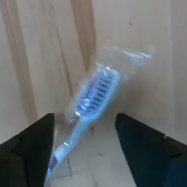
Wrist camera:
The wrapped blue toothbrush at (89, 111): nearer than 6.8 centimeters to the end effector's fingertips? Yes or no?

yes

